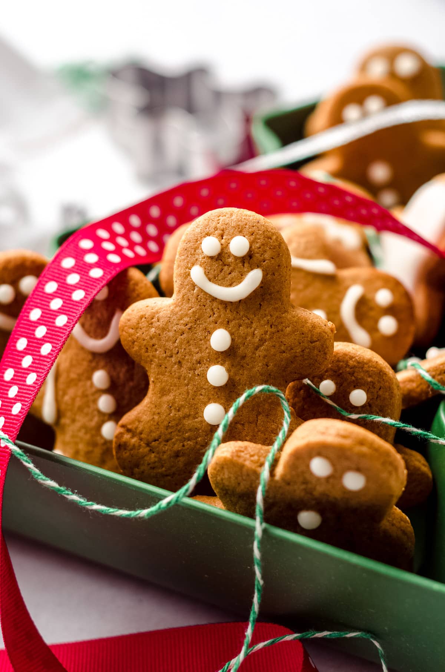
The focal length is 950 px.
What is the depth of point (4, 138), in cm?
55.8
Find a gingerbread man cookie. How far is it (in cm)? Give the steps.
Location: (215, 346)
Endpoints: (154, 484), (269, 224)
Apparent size = √((269 - 154)² + (484 - 224)²) = 284 px
Real size ≈ 8.1 cm
Distance from the camera = focal length · real size / apparent size = 950 · 8.1 / 284 = 27.1 cm
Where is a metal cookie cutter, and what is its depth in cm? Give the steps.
Location: (180, 121)
Endpoints: (109, 111), (247, 130)
Apparent size = √((247 - 109)² + (130 - 111)²) = 139 px
Real size ≈ 7.9 cm
Distance from the camera = focal length · real size / apparent size = 950 · 7.9 / 139 = 54.0 cm
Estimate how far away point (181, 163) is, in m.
0.53
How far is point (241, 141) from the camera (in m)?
0.53
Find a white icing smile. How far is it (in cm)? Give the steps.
Location: (227, 291)
Endpoints: (194, 283), (257, 286)
Apparent size = √((257 - 194)² + (286 - 283)²) = 63 px
Real size ≈ 1.8 cm
Distance from the camera = focal length · real size / apparent size = 950 · 1.8 / 63 = 27.1 cm
